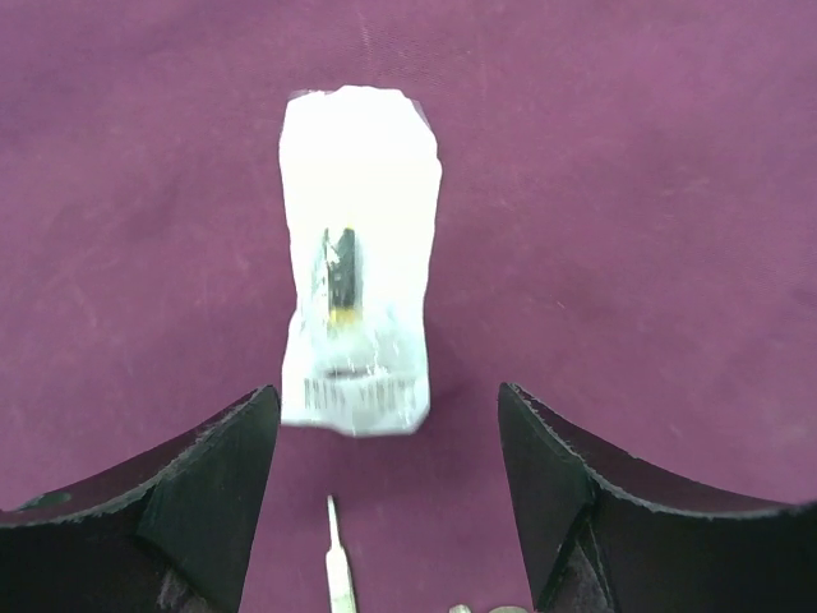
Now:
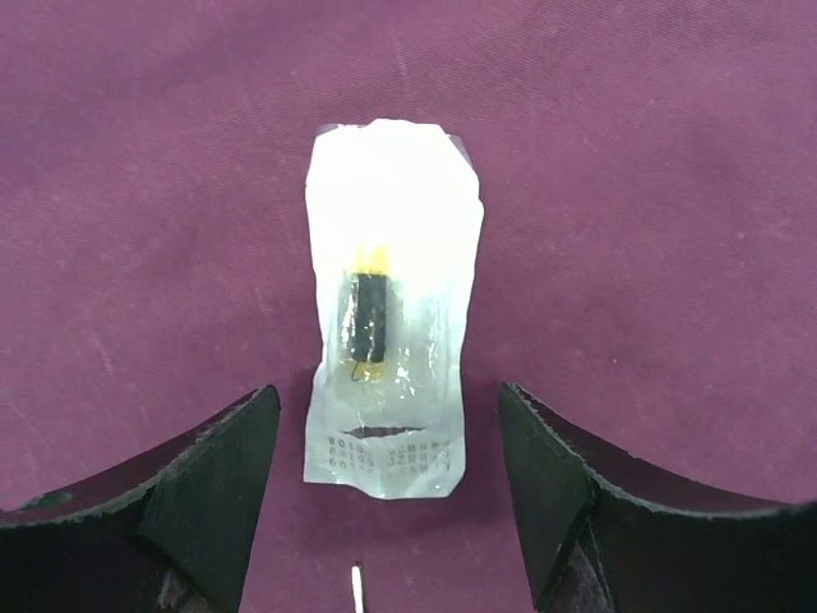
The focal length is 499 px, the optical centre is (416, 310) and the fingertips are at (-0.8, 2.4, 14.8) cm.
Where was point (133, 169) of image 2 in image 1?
[114, 131]
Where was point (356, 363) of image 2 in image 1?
[329, 310]
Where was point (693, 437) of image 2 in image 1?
[629, 371]
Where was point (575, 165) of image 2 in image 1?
[522, 129]
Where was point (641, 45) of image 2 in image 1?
[579, 22]
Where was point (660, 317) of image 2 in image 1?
[599, 265]
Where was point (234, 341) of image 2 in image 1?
[213, 295]
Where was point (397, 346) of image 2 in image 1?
[365, 295]
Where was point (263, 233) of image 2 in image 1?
[239, 192]
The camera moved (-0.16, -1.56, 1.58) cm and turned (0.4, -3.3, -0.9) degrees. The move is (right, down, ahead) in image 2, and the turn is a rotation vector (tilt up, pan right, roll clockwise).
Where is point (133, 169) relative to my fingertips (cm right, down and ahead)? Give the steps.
Match in image 1: (114, 131)
Lens distortion: small
Corrected for the turn = (114, 131) rotated by (-0.4, 3.3, 0.9) degrees = (155, 136)
Shift in y = 136 − 169 = -33 px
Pixels from centre = 136 − 310 = -174 px
Depth = (focal length × move down − pixels from centre × move ahead) ÷ shift = (499 × (-1.56) − (-174) × 1.58) ÷ (-33) = (-778.44 − (-274.92)) ÷ (-33) = -503.52 ÷ (-33) = 15.3 cm
Right of the camera = (x − centre x) × depth ÷ focal length = (133 − 416) × 15.3 ÷ 499 = -8.7 cm
Down from the camera = (y − centre y) × depth ÷ focal length = (169 − 310) × 15.3 ÷ 499 = -4.3 cm
Offset = (right, down, depth) − fingertips = (-8.7, -4.3, 15.3) − (-0.8, 2.4, 14.8) = (-7.9, -6.7, 0.5) cm
If I closed now, would that point be between the fingertips? no
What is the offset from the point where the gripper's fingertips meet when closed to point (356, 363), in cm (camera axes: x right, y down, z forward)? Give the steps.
Match in image 1: (329, 310)
Lens distortion: small
Corrected for the turn = (329, 310) rotated by (-0.4, 3.3, 0.9) degrees = (358, 312)
Shift in y = 312 − 363 = -51 px
Pixels from centre = 312 − 310 = 2 px
Depth = (focal length × move down − pixels from centre × move ahead) ÷ shift = (499 × (-1.56) − 2 × 1.58) ÷ (-51) = (-778.44 − 3.16) ÷ (-51) = -781.6 ÷ (-51) = 15.3 cm
Right of the camera = (x − centre x) × depth ÷ focal length = (356 − 416) × 15.3 ÷ 499 = -1.8 cm
Down from the camera = (y − centre y) × depth ÷ focal length = (363 − 310) × 15.3 ÷ 499 = 1.6 cm
Offset = (right, down, depth) − fingertips = (-1.8, 1.6, 15.3) − (-0.8, 2.4, 14.8) = (-1.0, -0.8, 0.5) cm
If I closed now, would that point be between the fingertips? maybe
